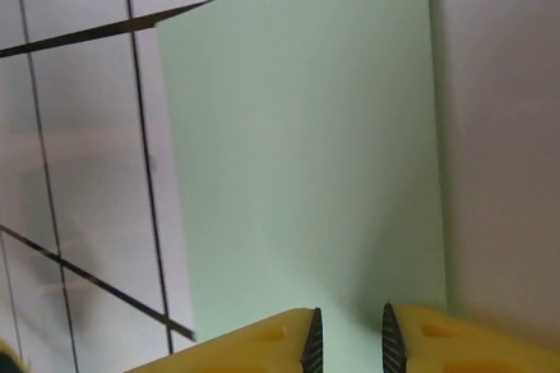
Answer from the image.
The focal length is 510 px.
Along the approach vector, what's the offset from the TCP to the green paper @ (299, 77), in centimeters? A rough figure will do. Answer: 4 cm
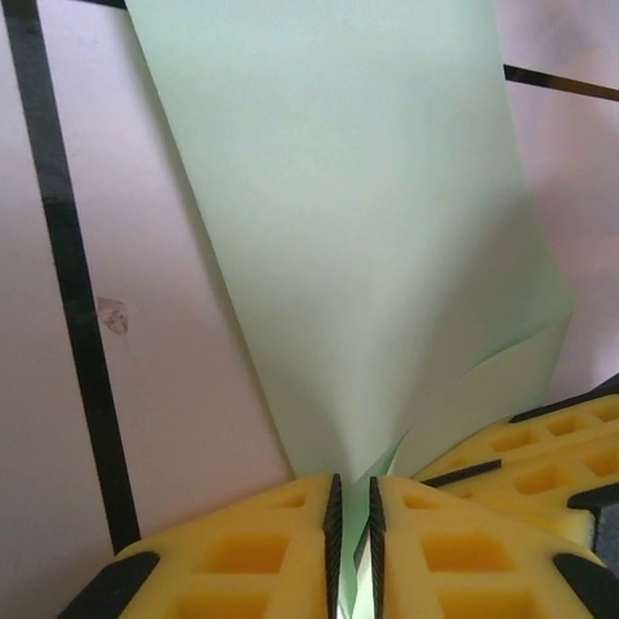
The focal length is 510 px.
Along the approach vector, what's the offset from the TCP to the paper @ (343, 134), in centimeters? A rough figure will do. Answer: 3 cm
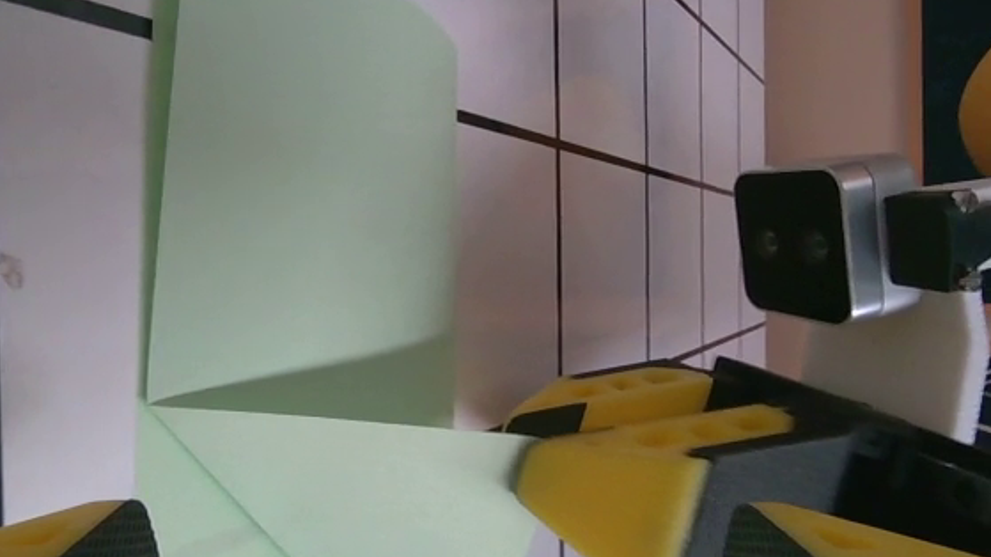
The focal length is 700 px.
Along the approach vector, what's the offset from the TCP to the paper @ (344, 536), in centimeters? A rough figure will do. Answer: 5 cm
